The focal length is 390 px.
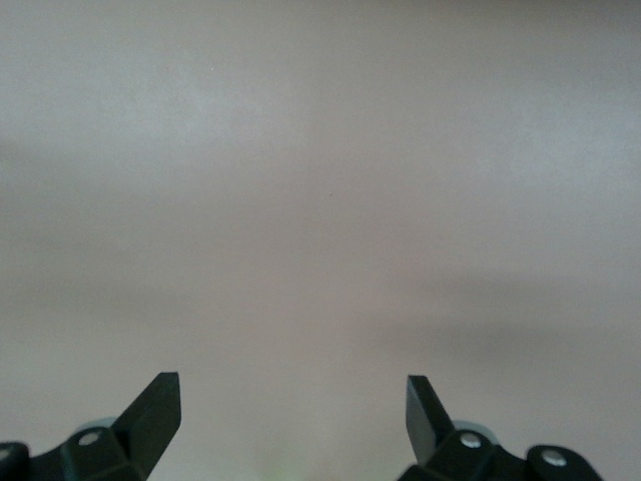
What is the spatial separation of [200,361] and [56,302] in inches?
9.76

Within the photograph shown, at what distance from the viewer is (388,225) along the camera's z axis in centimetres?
57.5

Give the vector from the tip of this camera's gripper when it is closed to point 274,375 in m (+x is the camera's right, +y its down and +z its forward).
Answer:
(-0.067, 0.155, 0.459)

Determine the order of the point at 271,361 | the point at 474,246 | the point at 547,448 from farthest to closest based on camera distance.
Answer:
the point at 271,361 > the point at 474,246 > the point at 547,448

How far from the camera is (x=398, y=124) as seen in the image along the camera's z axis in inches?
21.61

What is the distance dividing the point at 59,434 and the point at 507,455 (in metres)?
0.790

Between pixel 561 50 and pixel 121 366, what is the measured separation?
809mm

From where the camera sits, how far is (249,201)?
1.888 feet

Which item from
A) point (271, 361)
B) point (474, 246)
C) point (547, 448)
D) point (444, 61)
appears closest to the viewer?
point (547, 448)

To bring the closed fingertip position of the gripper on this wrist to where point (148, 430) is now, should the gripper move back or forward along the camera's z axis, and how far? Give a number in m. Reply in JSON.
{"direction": "back", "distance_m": 0.044}

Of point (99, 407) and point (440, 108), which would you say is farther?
point (99, 407)

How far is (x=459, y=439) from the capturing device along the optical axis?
10.5 cm

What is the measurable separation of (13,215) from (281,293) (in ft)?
1.408

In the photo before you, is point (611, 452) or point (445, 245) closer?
point (445, 245)

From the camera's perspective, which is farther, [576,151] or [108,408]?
[108,408]

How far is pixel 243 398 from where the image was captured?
0.632 meters

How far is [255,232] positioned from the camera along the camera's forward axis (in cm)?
58.4

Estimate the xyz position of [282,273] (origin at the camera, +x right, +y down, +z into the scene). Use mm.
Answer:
(-61, 47, 593)

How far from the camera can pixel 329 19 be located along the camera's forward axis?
1.728 feet

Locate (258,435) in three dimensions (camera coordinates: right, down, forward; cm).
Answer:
(-10.7, 32.3, 64.3)

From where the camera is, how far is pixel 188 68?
54.4 centimetres

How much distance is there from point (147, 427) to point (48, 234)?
605mm

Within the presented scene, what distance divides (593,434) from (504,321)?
248 millimetres

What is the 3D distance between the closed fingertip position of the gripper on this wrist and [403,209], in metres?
0.439

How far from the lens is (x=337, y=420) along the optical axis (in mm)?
633

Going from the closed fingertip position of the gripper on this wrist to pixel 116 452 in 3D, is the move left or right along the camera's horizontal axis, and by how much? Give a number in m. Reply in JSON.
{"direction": "left", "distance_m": 0.044}

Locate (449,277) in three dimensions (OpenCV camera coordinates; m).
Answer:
(0.190, 0.053, 0.585)
